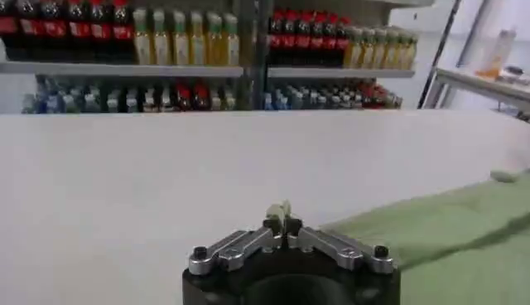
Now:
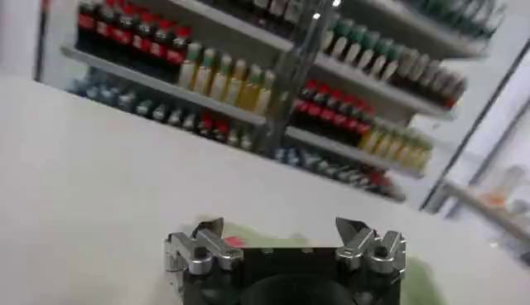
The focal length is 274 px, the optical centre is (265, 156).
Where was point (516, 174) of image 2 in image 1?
[509, 37]
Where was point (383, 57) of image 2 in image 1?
out of view
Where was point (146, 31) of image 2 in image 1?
[80, 13]
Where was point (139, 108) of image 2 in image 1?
[109, 103]
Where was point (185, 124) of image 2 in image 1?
[163, 102]
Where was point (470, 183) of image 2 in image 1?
[459, 63]
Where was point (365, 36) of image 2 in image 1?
out of view
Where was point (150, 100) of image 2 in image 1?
[117, 89]
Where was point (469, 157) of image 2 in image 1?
[454, 37]
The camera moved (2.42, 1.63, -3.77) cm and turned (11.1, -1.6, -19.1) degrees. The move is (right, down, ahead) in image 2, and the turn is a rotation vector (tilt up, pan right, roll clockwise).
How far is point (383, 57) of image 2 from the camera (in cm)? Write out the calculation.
Match in image 1: out of view, so can't triangulate
Estimated depth ≈ 133.9 cm
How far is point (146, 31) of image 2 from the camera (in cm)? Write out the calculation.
Match in image 1: (80, 13)
Lens distortion: small
With the camera's turn undone = (80, 13) rotated by (-11.1, 1.6, 19.1) degrees = (149, 31)
Disparity in x = 149 - 146 = 3 px, too small to triangulate
Estimated depth ≈ 113.6 cm
